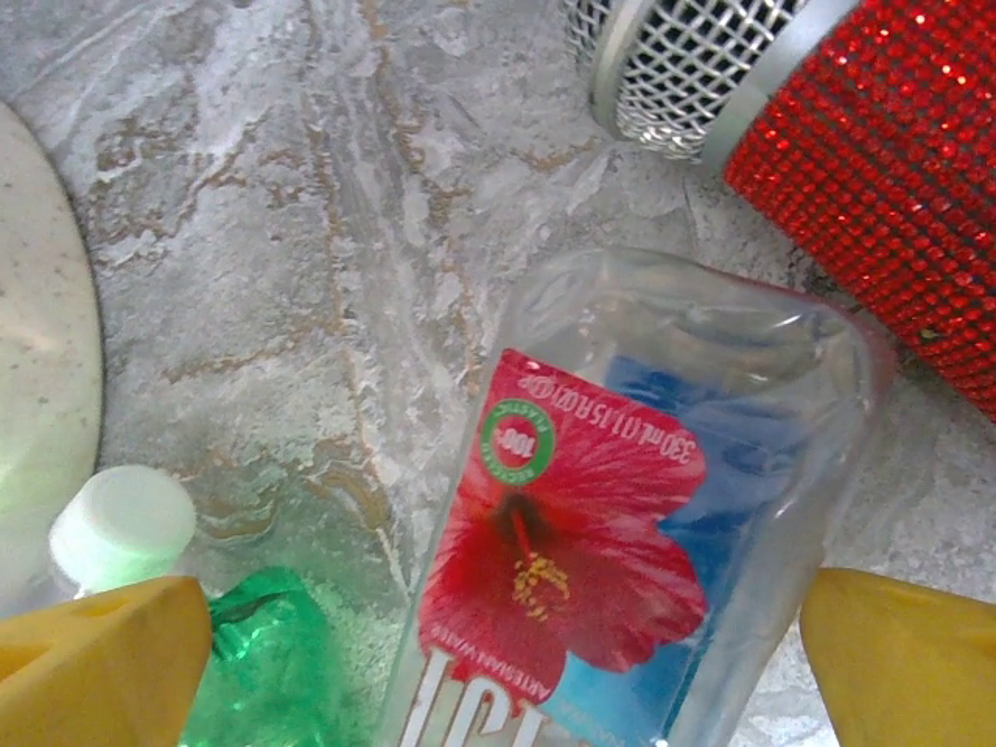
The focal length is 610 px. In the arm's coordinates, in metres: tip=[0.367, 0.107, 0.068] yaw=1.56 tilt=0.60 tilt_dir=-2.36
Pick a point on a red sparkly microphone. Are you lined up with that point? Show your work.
Red sparkly microphone: pixel (870, 173)
Going straight down, the gripper lands at: (506, 604)
Error right in the image ≈ 0.049 m
Error up in the image ≈ 0.062 m
Image right, in the arm's axes = (cos(yaw), sin(yaw)) = (cos(1.56), sin(1.56)) = (0.011, 1.000)
Image up, in the arm's axes = (-sin(yaw), cos(yaw)) = (-1.000, 0.011)
Move = error right * image right + error up * image up = 0.049 * (0.011, 1.000) + 0.062 * (-1.000, 0.011) = (-0.061, 0.050) m
Target = tip + move = (0.367, 0.107) + (-0.061, 0.050) = (0.306, 0.157) m
Length of the move = sqrt((-0.061)^2 + 0.050^2) = 0.079 m
Lined up (within 0.02 m)? 0.079 >= 0.02, so no
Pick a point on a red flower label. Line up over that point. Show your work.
Red flower label: pixel (623, 529)
Going straight down, the gripper lands at: (506, 604)
Error right in the image ≈ 0.019 m
Error up in the image ≈ 0.014 m
Image right, in the arm's axes = (cos(yaw), sin(yaw)) = (cos(1.56), sin(1.56)) = (0.011, 1.000)
Image up, in the arm's axes = (-sin(yaw), cos(yaw)) = (-1.000, 0.011)
Move = error right * image right + error up * image up = 0.019 * (0.011, 1.000) + 0.014 * (-1.000, 0.011) = (-0.014, 0.019) m
Target = tip + move = (0.367, 0.107) + (-0.014, 0.019) = (0.353, 0.126) m
Length of the move = sqrt((-0.014)^2 + 0.019^2) = 0.024 m
Already lined up (within 0.02 m)? 0.024 >= 0.02, so no
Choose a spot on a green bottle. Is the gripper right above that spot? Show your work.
Green bottle: pixel (263, 660)
Going straight down, the gripper lands at: (506, 604)
Error right in the image ≈ -0.067 m
Error up in the image ≈ -0.029 m
Image right, in the arm's axes = (cos(yaw), sin(yaw)) = (cos(1.56), sin(1.56)) = (0.011, 1.000)
Image up, in the arm's axes = (-sin(yaw), cos(yaw)) = (-1.000, 0.011)
Move = error right * image right + error up * image up = -0.067 * (0.011, 1.000) + (-0.029) * (-1.000, 0.011) = (0.028, -0.067) m
Target = tip + move = (0.367, 0.107) + (0.028, -0.067) = (0.395, 0.040) m
Length of the move = sqrt(0.028^2 + (-0.067)^2) = 0.073 m
Lined up (within 0.02 m)? 0.073 >= 0.02, so no
